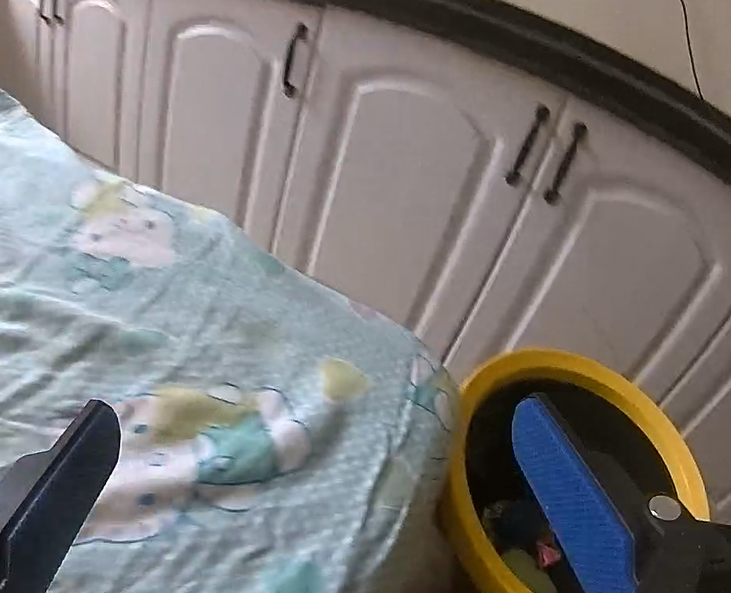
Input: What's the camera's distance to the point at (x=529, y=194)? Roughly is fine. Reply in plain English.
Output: The estimated depth of the point at (x=529, y=194) from the camera is 69 centimetres.
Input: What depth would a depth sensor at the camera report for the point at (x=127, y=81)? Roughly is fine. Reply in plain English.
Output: The point at (x=127, y=81) has a depth from the camera of 90 centimetres.
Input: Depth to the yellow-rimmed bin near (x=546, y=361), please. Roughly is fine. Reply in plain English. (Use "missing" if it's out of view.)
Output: In camera coordinates, the yellow-rimmed bin near (x=546, y=361) has a depth of 43 centimetres.
